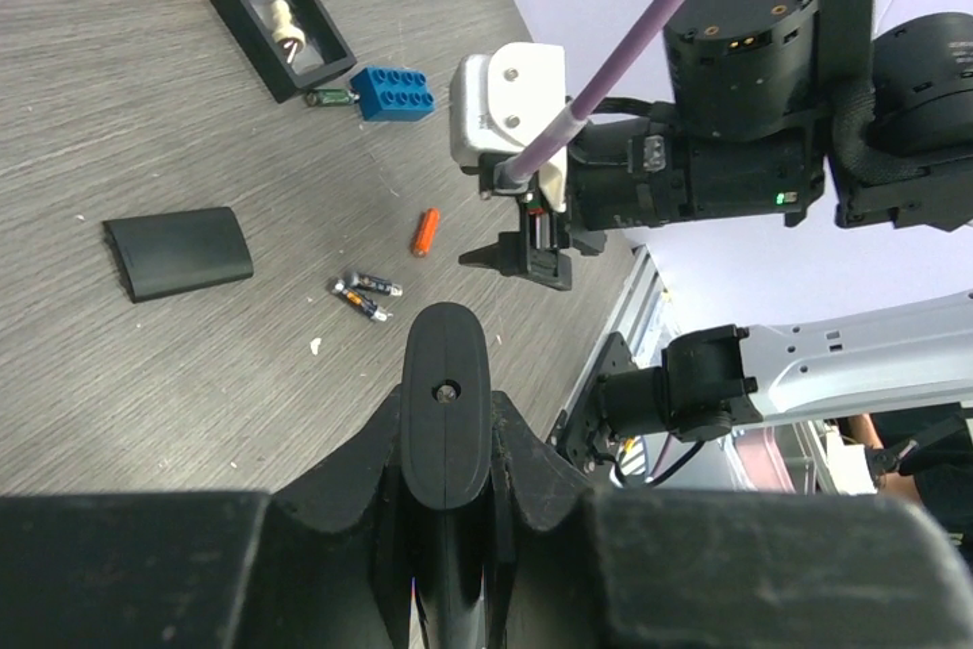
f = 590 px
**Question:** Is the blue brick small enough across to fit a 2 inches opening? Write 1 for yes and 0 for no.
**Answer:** 1

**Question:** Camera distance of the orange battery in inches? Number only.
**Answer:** 16.6

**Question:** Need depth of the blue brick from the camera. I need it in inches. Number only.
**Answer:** 16.6

